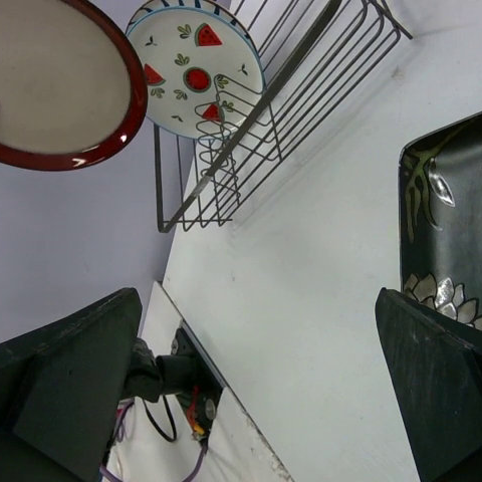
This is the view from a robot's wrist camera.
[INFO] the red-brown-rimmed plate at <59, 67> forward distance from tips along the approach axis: 28.0 centimetres
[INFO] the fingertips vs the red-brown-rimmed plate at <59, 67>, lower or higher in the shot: lower
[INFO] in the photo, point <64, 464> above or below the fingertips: below
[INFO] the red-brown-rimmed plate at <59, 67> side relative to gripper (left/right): left
